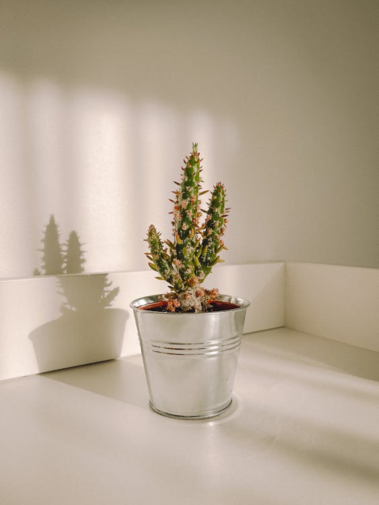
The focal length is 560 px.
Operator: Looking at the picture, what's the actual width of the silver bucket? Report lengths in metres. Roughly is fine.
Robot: 0.10 meters
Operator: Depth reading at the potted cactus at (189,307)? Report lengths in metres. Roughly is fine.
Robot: 0.55 meters
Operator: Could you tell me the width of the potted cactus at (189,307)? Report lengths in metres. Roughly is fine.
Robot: 0.11 meters
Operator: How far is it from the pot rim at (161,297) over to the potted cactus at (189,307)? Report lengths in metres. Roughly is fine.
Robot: 0.07 meters
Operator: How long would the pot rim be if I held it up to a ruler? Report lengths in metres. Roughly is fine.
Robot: 0.13 meters
